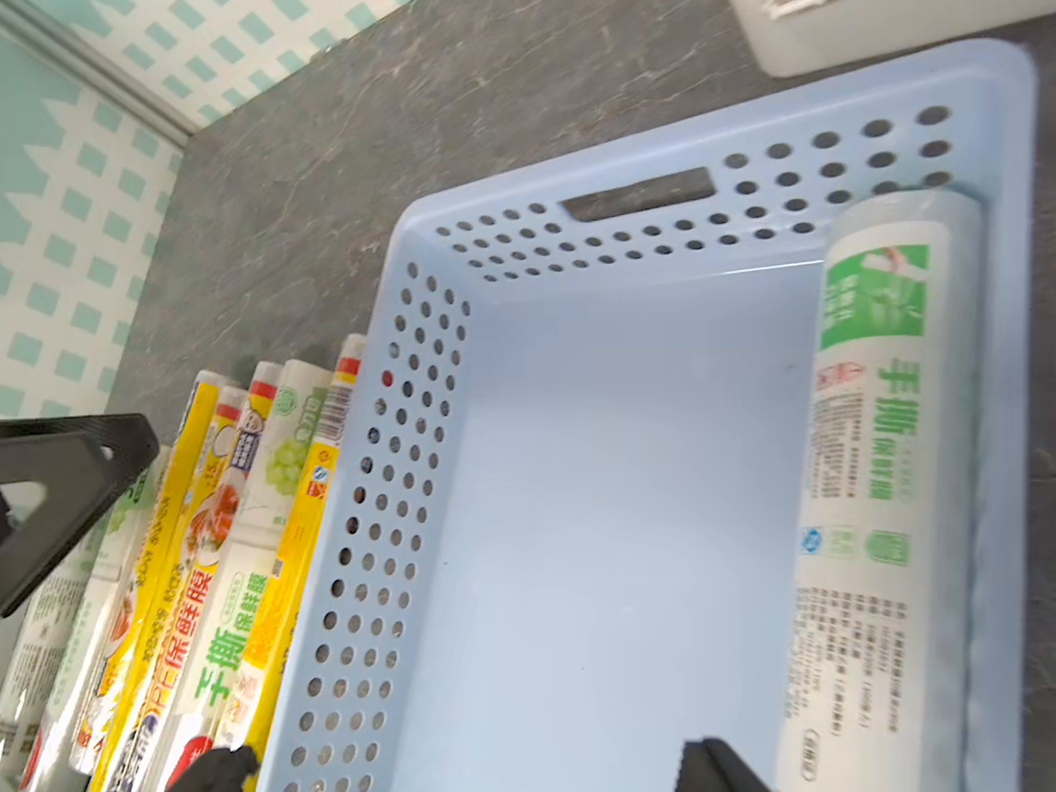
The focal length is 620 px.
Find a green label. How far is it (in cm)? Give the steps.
Location: (872, 303)
Endpoints: (867, 251), (880, 336)
Span in the image = √((880 - 867)² + (336 - 251)²) = 86 px
True span ≈ 3.0 cm
Distance = focal length · true span / span in the image = 620 · 3.0 / 86 = 21.6 cm
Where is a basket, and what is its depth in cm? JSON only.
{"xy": [553, 591], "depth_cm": 31.0}
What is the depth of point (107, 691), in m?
0.48
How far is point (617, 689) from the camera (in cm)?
27.7
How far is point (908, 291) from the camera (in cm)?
20.5
